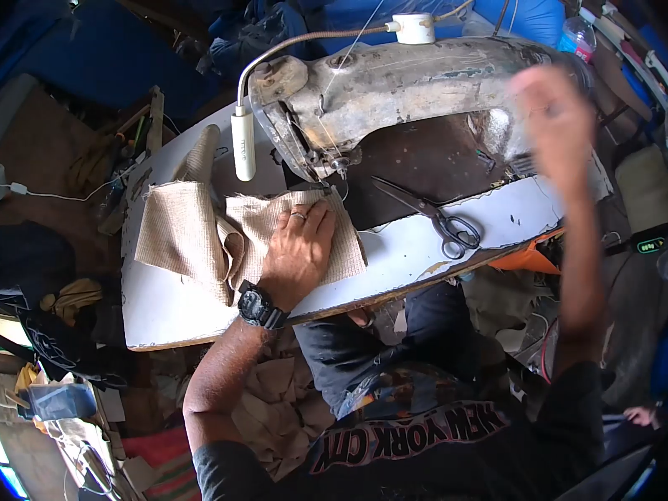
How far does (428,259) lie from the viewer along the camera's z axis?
355 millimetres

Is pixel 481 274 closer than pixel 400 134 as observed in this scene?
No

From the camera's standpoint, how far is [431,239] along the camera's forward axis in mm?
359

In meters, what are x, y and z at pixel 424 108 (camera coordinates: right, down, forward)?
(0.093, -0.143, 0.220)

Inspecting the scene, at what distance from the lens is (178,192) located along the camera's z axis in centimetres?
38.1

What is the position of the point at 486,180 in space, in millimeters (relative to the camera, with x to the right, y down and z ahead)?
(256, -115, 363)

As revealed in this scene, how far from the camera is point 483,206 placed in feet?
1.15

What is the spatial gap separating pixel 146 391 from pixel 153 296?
1.33m

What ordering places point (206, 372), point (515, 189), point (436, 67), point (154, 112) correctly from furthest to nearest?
point (154, 112) → point (515, 189) → point (206, 372) → point (436, 67)

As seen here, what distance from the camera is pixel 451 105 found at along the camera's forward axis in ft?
0.71

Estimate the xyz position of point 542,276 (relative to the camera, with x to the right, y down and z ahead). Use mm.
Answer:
(990, 126, 919)

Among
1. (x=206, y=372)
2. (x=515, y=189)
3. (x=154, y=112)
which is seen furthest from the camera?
(x=154, y=112)

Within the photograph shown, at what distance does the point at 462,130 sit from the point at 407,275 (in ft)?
0.95

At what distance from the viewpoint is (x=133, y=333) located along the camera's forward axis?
45.0cm

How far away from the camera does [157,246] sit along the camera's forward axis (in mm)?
385

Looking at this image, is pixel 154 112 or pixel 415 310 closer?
pixel 415 310

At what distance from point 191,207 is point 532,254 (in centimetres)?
59.1

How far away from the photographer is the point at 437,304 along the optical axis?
0.52m

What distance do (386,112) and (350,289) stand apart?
0.799ft

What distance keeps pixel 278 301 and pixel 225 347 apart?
101 millimetres

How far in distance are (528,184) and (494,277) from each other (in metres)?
0.71

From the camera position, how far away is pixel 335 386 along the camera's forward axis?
21.19 inches

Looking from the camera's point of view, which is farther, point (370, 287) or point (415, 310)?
point (415, 310)
